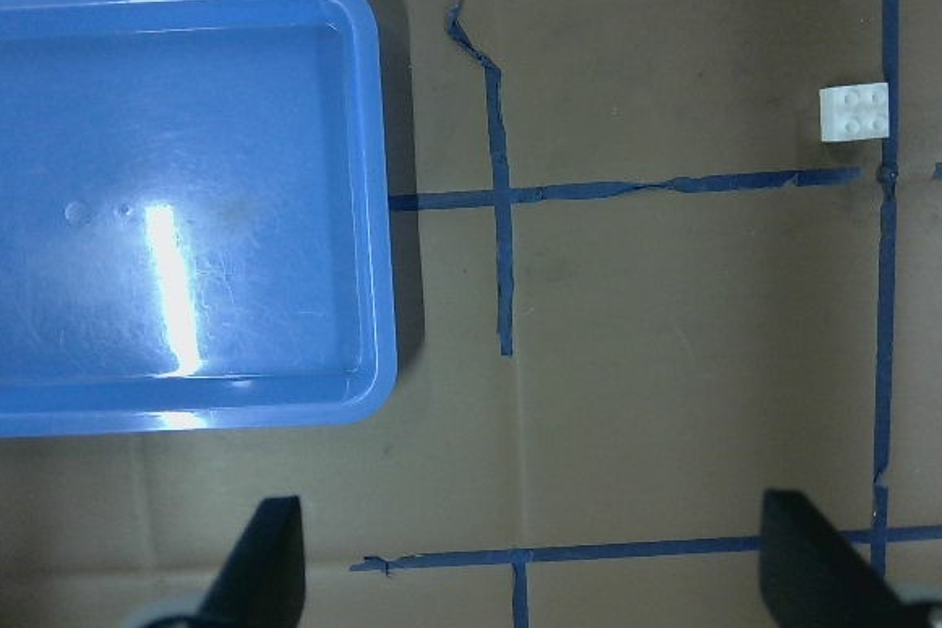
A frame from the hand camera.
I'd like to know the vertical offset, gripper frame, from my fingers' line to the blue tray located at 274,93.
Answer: 4.7 inches up.
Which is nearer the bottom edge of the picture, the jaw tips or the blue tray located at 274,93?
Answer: The jaw tips.
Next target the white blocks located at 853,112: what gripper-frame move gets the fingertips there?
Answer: 8.2 inches right / 4.1 inches up / 11.2 inches forward.
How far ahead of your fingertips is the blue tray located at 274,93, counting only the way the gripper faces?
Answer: 12.1 inches.
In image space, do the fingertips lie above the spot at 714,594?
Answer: Yes.
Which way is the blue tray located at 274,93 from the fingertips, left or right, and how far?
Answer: 5.2 inches left.
